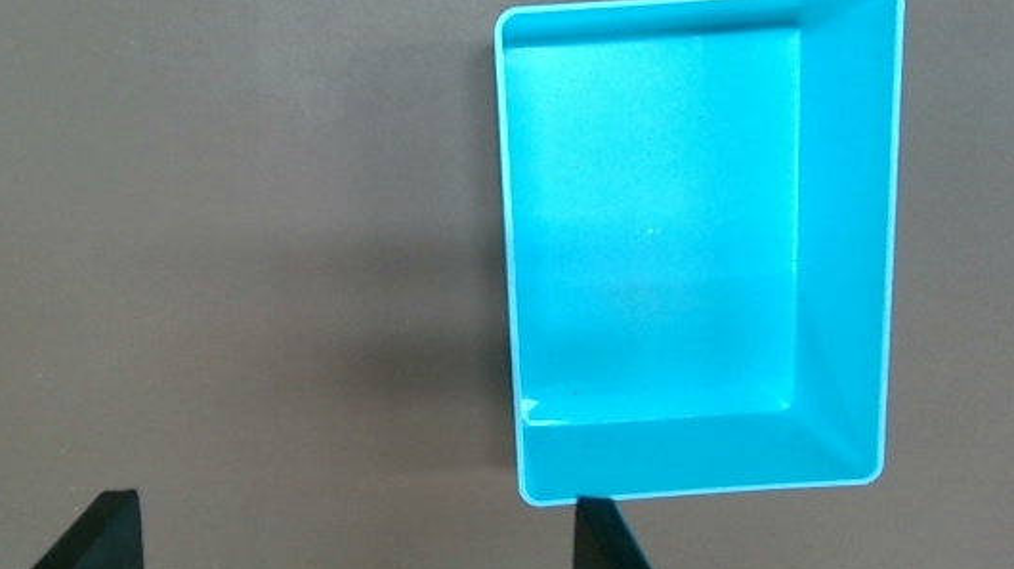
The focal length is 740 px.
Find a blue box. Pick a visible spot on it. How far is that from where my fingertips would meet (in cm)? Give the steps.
Where the fingertips would meet: pixel (364, 514), depth ≈ 16.4 cm
Blue box: pixel (699, 146), depth ≈ 54.4 cm
Ahead = object depth - fingertip depth = 54.4 - 16.4 = 38.0 cm
Right of the fingertips ≈ 22.2 cm
Down from the fingertips ≈ -13.3 cm
Total distance = √(ahead² + right² + down²) = √(38.0² + 22.2² + (-13.3)²) = 46.0 cm
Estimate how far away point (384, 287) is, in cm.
56.5
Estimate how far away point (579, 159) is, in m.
0.547
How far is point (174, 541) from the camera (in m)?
0.605
